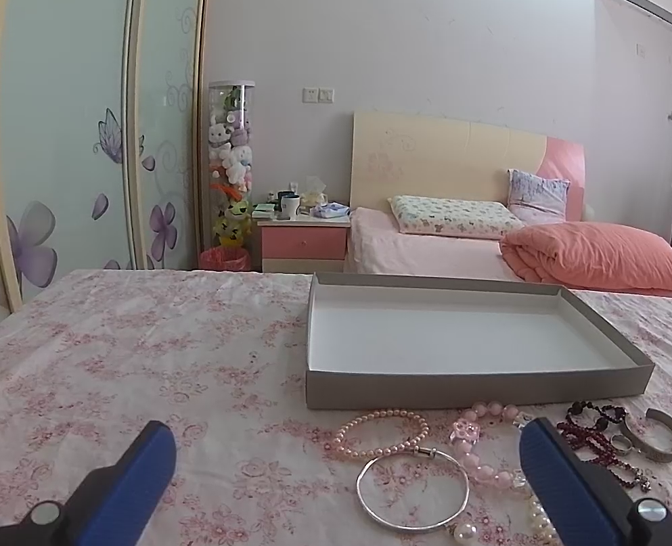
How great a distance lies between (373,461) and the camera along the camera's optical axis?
248 millimetres

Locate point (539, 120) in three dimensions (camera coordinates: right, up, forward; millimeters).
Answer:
(1248, 977, 2258)

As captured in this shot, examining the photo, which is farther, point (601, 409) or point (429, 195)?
point (429, 195)

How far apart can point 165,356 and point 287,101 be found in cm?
213.3

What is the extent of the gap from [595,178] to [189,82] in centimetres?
259.3

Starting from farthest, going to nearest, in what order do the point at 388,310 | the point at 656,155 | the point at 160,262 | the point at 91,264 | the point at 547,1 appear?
1. the point at 656,155
2. the point at 547,1
3. the point at 160,262
4. the point at 91,264
5. the point at 388,310

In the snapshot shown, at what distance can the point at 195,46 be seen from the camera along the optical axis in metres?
1.993

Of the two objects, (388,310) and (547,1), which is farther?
(547,1)

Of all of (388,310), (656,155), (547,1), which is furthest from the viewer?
(656,155)

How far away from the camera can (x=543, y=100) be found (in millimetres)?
2215

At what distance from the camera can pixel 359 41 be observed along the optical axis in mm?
2109

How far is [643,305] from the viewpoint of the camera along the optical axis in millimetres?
538

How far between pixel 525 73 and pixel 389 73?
855 millimetres

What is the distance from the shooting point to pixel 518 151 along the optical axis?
2.255 meters

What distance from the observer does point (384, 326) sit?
429 mm

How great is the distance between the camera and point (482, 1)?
2.016m

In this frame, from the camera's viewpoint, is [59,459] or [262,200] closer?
[59,459]

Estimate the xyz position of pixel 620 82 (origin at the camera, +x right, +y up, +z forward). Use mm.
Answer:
(1928, 1368, 2152)

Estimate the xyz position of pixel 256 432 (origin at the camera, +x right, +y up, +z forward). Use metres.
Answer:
(-0.057, -0.111, 0.273)

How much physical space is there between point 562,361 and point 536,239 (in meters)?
1.175

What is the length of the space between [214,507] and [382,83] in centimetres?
235.5

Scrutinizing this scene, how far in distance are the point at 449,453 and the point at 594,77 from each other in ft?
9.458

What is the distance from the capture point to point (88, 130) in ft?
3.730
